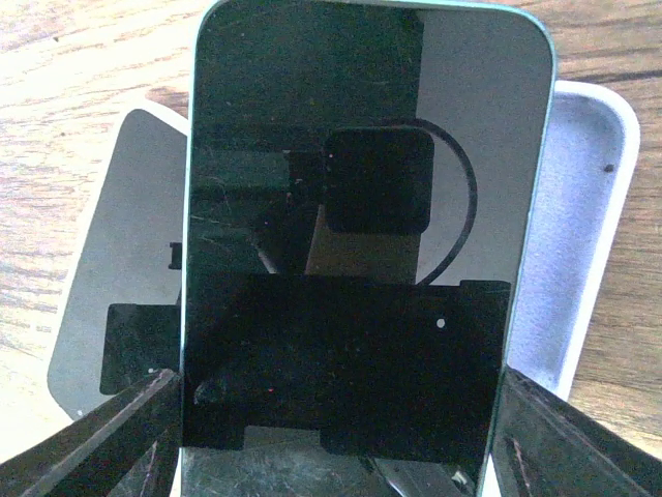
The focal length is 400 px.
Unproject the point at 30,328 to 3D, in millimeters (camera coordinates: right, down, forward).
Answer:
(-161, 43, 215)

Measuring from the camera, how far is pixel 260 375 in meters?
0.087

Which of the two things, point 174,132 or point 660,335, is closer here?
point 660,335

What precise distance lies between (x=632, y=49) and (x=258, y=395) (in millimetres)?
118

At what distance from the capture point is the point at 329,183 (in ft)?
0.263

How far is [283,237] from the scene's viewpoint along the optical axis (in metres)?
0.082

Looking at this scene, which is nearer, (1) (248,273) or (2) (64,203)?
(1) (248,273)

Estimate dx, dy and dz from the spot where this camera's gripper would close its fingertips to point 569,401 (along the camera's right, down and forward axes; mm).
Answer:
(63, 7, 13)

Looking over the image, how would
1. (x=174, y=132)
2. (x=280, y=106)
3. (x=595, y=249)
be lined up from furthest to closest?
1. (x=174, y=132)
2. (x=595, y=249)
3. (x=280, y=106)

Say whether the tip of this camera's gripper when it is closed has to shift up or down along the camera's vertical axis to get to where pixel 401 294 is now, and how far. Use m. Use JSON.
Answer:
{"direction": "up", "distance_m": 0.025}

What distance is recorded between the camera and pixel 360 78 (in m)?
0.077

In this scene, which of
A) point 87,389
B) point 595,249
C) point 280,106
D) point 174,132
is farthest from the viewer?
point 87,389

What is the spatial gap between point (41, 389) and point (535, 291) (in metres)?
0.246

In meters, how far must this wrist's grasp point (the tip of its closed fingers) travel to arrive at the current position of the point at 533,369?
0.057

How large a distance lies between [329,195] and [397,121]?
0.019 metres

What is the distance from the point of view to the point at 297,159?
0.080m

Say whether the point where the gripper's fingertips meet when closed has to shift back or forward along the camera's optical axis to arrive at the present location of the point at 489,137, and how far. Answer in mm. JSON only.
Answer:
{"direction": "back", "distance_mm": 18}

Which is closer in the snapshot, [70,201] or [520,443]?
[520,443]

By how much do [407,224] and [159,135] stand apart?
0.351ft

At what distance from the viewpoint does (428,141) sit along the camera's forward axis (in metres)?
0.078

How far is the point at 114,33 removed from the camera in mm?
167

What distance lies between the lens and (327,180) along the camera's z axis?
0.262 feet

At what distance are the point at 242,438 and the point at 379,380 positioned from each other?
33 millimetres

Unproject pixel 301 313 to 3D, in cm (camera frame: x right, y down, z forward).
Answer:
(-0.6, 1.3, 8.4)

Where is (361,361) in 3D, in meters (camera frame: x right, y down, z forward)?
(0.007, 0.024, 0.085)

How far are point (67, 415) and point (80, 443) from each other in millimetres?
160

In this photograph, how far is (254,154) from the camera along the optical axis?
80mm
